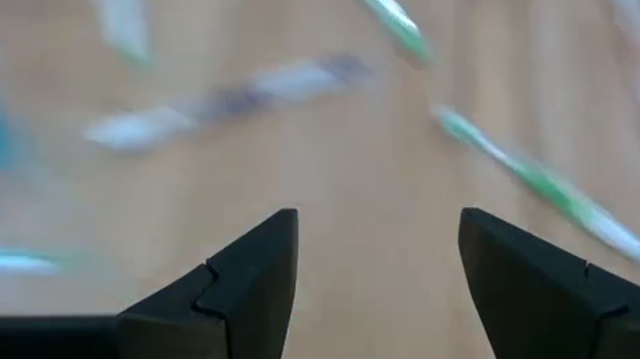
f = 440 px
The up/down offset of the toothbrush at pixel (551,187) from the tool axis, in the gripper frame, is 0.079m down.
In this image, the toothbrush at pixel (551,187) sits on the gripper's right.
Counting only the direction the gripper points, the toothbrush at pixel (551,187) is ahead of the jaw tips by 0.188m.
